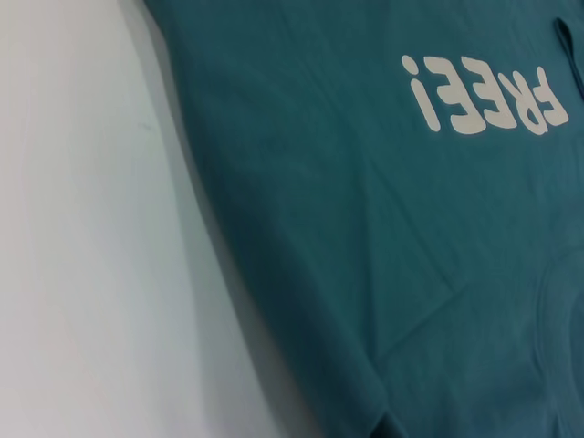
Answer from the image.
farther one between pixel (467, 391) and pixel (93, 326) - pixel (467, 391)
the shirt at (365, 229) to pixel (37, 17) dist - 15.1 centimetres
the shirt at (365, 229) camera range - 24.0 centimetres
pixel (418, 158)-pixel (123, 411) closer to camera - pixel (123, 411)
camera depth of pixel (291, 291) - 20.1 centimetres
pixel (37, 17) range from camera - 20.4 centimetres
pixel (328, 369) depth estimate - 19.5 centimetres
